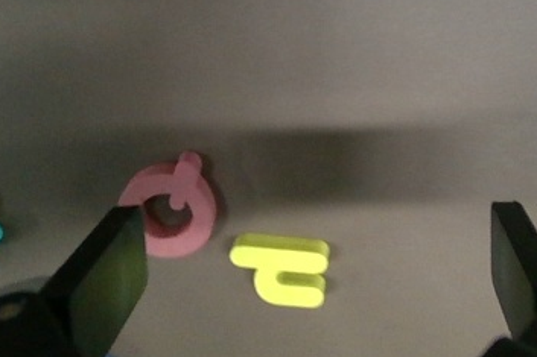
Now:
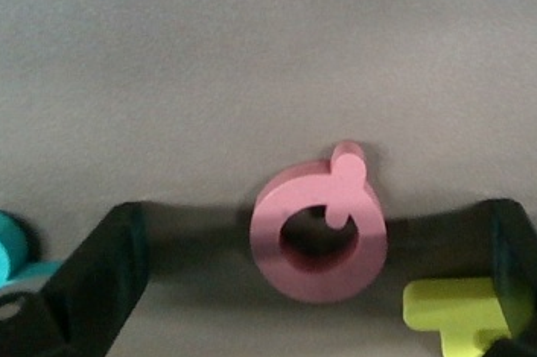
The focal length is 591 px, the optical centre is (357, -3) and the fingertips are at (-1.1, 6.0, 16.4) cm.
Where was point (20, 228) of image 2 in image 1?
out of view
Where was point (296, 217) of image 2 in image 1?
[150, 201]
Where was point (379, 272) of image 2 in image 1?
[209, 237]
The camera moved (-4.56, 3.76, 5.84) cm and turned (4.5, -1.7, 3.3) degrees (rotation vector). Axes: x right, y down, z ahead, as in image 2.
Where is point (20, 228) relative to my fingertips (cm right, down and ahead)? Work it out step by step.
In image 1: out of view, so can't triangulate
Depth ~ 14.5 cm
Right of the camera = (x - centre x) * depth / focal length = (20 - 357) * 14.5 / 591 = -8.3 cm
Down from the camera = (y - centre y) * depth / focal length = (228 - (-3)) * 14.5 / 591 = 5.7 cm
From the fingertips = (right, down, depth) - fingertips = (-8.3, 5.7, 14.5) - (-1.1, 6.0, 16.4) = (-7.2, -0.3, -1.9) cm
Between the fingers? no
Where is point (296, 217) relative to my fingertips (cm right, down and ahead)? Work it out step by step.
In image 1: (150, 201)
Lens distortion: small
Without the rotation = (150, 201) rotated by (-4.5, 1.7, -3.3) degrees = (177, 264)
Disparity in x = 177 - 296 = -119 px
Pixels from centre = 177 - 357 = -180 px
Depth = (focal length * move right - pixels from centre * move ahead) / disparity = (591 * (-4.56) - (-180) * 5.84) / (-119) = (-2694.96 - (-1051.2)) / (-119) = -1643.76 / (-119) = 13.8 cm
Right of the camera = (x - centre x) * depth / focal length = (296 - 357) * 13.8 / 591 = -1.4 cm
Down from the camera = (y - centre y) * depth / focal length = (217 - (-3)) * 13.8 / 591 = 5.1 cm
From the fingertips = (right, down, depth) - fingertips = (-1.4, 5.1, 13.8) - (-1.1, 6.0, 16.4) = (-0.3, -0.9, -2.6) cm
Between the fingers? maybe
